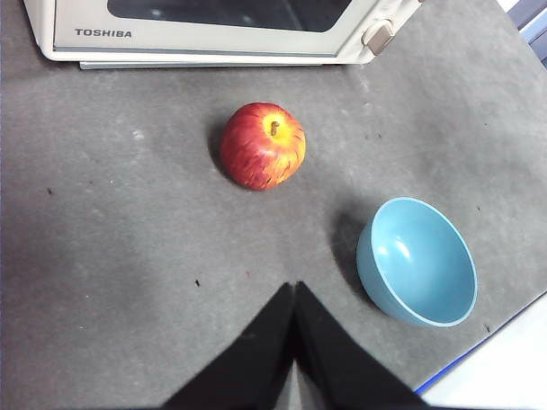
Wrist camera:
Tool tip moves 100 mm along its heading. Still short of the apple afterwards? yes
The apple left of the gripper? yes
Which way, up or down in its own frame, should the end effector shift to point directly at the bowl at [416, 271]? down
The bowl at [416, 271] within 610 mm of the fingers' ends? yes
